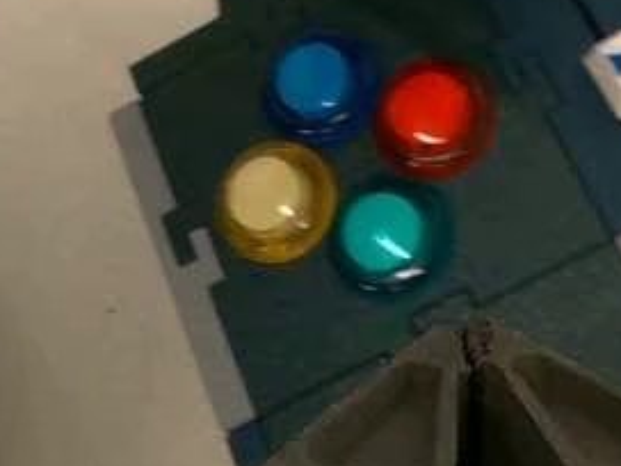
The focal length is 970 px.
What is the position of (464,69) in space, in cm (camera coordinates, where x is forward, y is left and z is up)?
(25.1, -4.1, 4.3)

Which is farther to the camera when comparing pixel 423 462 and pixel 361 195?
pixel 361 195

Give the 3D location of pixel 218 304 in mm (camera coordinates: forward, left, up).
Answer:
(263, 24, -19)

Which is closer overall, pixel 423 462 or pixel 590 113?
pixel 423 462

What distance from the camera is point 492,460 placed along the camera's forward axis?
12.0 cm

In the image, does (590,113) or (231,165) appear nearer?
(590,113)

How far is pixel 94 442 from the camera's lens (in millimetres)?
356

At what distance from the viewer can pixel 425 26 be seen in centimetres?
26.2

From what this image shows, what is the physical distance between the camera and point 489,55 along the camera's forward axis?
25.3cm

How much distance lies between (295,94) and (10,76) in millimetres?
192

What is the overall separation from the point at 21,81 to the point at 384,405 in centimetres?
33.7

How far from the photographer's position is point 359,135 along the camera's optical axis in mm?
261

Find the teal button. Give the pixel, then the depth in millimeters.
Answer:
[391, 234], 242 millimeters

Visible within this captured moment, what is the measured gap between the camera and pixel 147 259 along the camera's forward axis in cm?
36.8

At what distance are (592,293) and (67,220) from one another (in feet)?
0.729

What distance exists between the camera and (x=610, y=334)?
22.7 cm

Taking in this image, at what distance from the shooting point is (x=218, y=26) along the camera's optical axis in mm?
284

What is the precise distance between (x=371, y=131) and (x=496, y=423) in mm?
154
